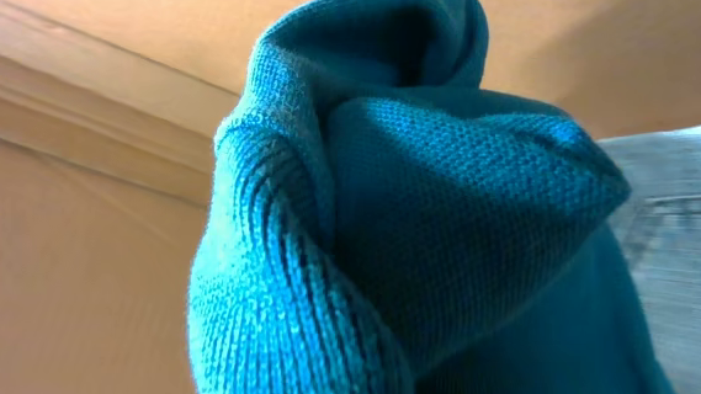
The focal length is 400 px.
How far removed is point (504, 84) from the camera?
271mm

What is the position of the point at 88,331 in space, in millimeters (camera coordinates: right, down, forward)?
(-212, 109, 313)

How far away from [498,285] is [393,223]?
0.024 m

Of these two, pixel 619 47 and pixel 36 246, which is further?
pixel 36 246

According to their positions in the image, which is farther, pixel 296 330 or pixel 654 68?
pixel 654 68

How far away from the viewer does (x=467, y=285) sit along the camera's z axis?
0.261 feet

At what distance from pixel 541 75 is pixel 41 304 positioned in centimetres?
40.1

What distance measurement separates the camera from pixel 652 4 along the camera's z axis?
0.199 meters

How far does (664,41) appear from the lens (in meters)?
0.217

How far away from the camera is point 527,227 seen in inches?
3.18

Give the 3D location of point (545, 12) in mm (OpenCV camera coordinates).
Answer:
(104, -99, 217)

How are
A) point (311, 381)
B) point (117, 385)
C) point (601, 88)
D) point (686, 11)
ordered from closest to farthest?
point (311, 381) < point (686, 11) < point (601, 88) < point (117, 385)

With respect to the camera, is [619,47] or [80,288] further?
[80,288]

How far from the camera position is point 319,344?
0.064 metres

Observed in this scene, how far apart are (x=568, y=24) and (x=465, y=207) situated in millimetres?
193

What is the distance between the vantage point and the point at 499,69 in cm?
26.0

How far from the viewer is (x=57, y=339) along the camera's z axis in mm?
301

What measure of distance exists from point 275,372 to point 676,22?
0.255 meters

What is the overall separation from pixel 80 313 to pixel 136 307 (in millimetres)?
41

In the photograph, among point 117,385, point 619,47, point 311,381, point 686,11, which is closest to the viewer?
point 311,381

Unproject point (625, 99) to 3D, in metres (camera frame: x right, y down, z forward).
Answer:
(0.176, -0.063, 0.260)

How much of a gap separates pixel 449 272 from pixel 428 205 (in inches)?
0.56

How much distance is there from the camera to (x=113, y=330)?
0.323 m
